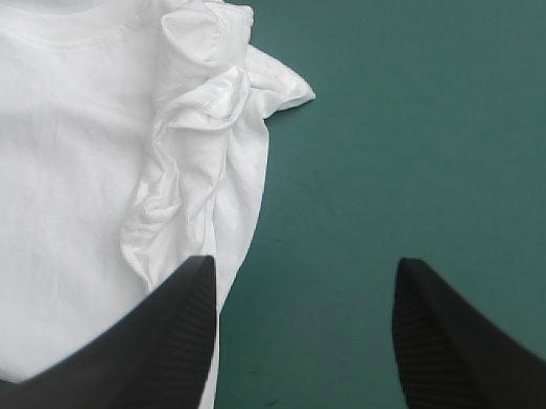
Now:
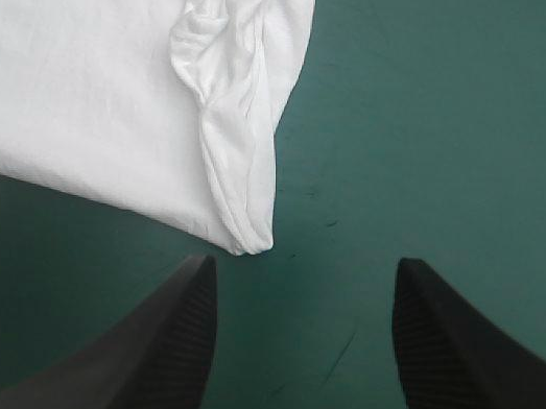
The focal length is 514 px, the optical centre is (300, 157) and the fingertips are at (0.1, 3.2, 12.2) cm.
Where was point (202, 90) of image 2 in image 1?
[150, 278]
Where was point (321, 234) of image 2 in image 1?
out of view
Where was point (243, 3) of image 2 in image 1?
[195, 193]
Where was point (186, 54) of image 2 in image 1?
[136, 242]
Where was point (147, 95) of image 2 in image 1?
[96, 274]
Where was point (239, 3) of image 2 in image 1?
[191, 193]
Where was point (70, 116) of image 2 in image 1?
[16, 298]
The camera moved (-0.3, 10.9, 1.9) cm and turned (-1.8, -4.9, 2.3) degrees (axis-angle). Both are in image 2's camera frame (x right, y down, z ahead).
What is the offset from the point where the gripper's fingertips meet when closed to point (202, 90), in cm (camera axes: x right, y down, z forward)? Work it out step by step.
In image 1: (150, 278)
Lens distortion: small
With the camera's turn undone = (150, 278) rotated by (1.8, 4.9, -2.3) degrees = (202, 264)
Parallax in y = 264 - 90 = 174 px
Pixels from centre = 264 - 157 = 107 px
Depth = (focal length * move down - pixels from centre * move ahead) / parallax = (514 * 10.9 - 107 * 1.9) / 174 = (5602.6 - 203.3) / 174 = 5399.3 / 174 = 31.0 cm
Right of the camera = (x - centre x) * depth / focal length = (202 - 300) * 31.0 / 514 = -5.9 cm
Down from the camera = (y - centre y) * depth / focal length = (90 - 157) * 31.0 / 514 = -4.0 cm
Offset = (right, down, depth) - fingertips = (-5.9, -4.0, 31.0) - (0.1, 3.2, 12.2) = (-6.0, -7.2, 18.8) cm
Is that point where the fingertips would close? no
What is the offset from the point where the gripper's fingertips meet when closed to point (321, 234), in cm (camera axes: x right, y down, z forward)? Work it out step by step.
In image 1: out of view, so can't triangulate
Depth ~ 32.6 cm
Right of the camera = (x - centre x) * depth / focal length = (321 - 300) * 32.6 / 514 = 1.3 cm
Down from the camera = (y - centre y) * depth / focal length = (234 - 157) * 32.6 / 514 = 4.9 cm
Offset = (right, down, depth) - fingertips = (1.3, 4.9, 32.6) - (0.1, 3.2, 12.2) = (1.2, 1.7, 20.4) cm
Is that point where the fingertips would close? no
